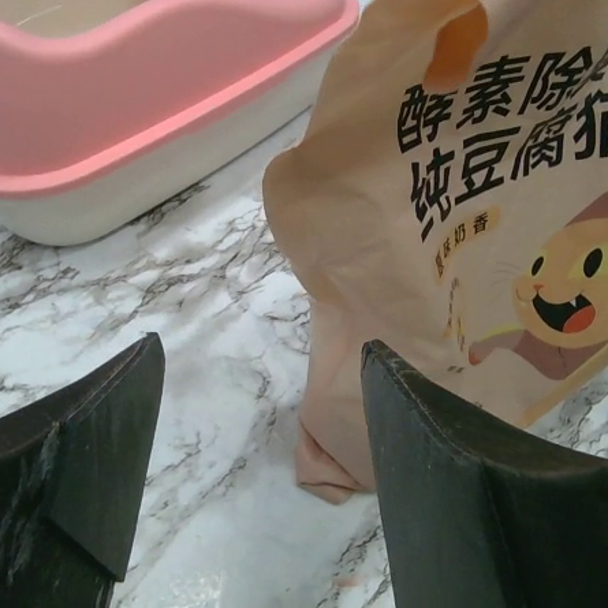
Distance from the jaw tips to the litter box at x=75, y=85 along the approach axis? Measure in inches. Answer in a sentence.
Along where the gripper points, the separation between its tips and the litter box at x=75, y=85 is 7.6 inches.

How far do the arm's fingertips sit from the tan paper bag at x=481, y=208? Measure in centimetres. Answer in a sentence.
From the end effector fingertips to the tan paper bag at x=481, y=208 it is 10.9 centimetres.

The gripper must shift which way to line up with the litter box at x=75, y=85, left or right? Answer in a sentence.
To grasp the litter box at x=75, y=85, the jaws have to slide left.

